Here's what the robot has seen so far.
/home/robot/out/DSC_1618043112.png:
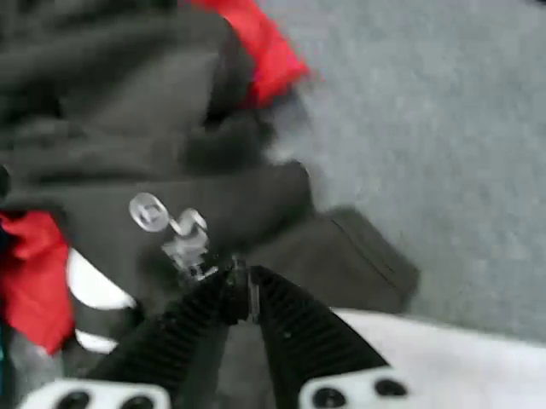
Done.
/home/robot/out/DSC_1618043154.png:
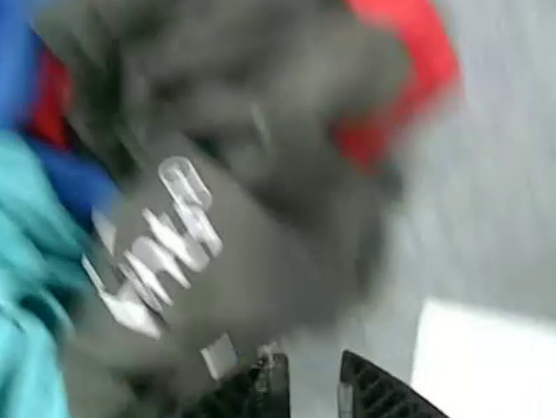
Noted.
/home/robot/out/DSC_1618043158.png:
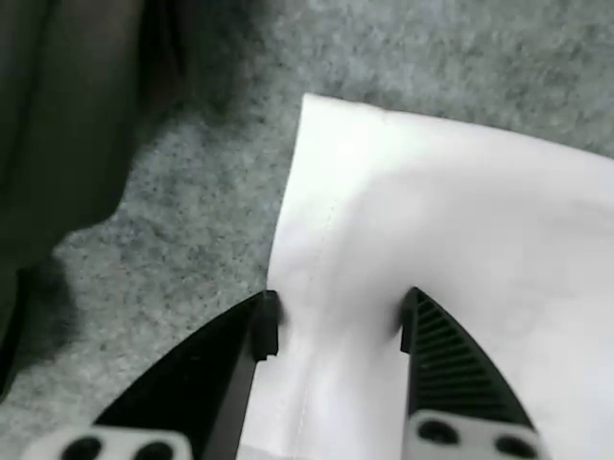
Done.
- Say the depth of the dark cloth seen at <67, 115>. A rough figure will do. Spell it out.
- Six centimetres.
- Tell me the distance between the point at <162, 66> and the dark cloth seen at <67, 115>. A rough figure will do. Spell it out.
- Three centimetres.
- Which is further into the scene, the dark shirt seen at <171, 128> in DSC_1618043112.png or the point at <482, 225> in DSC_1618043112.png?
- The point at <482, 225> in DSC_1618043112.png.
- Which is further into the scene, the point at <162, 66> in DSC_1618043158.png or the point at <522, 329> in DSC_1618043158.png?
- The point at <522, 329> in DSC_1618043158.png.
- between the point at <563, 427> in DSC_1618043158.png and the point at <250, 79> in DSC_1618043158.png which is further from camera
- The point at <563, 427> in DSC_1618043158.png.
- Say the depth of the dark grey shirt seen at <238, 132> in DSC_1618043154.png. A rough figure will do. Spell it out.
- Twenty-five centimetres.
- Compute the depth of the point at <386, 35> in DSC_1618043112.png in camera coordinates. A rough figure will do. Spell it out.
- Twenty-six centimetres.
